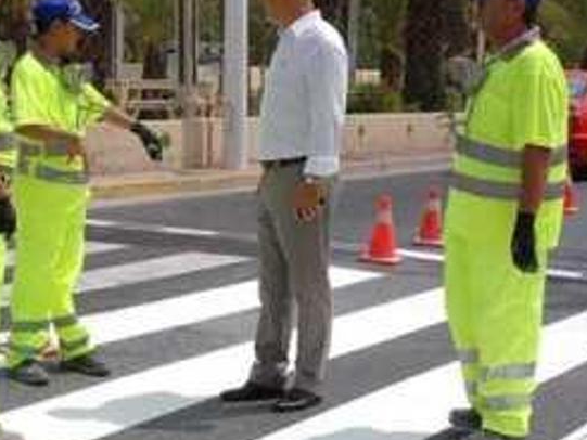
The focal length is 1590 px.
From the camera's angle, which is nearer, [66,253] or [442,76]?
[66,253]

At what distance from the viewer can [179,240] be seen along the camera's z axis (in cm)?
1359

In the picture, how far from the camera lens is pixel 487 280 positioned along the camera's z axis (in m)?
6.35

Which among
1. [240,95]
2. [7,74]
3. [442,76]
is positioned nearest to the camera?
[7,74]

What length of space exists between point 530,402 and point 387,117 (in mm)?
20004

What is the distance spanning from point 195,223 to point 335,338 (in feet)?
19.8

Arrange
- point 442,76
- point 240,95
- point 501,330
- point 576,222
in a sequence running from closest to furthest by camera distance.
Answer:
point 501,330 → point 576,222 → point 240,95 → point 442,76

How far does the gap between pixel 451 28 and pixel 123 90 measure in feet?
33.1

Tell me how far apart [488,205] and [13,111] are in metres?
2.35

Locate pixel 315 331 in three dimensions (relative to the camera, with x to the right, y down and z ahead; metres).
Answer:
(0.10, 0.49, 7.07)

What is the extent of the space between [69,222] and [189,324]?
6.99 ft

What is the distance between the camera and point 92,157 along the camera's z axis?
19.3 meters

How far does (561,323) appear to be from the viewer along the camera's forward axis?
32.7 ft

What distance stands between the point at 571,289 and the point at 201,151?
10402 millimetres

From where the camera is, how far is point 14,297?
7.47m

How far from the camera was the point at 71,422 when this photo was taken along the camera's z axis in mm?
6824

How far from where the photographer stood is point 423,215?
1412cm

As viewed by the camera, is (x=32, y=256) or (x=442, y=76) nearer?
(x=32, y=256)

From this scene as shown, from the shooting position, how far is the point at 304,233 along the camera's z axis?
693cm

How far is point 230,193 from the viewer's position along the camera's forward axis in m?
18.8

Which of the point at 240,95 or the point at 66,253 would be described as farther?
the point at 240,95

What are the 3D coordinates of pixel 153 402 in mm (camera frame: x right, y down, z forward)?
(-644, 841, 7292)

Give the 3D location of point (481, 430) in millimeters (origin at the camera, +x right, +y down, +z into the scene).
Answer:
(774, 871, 6587)
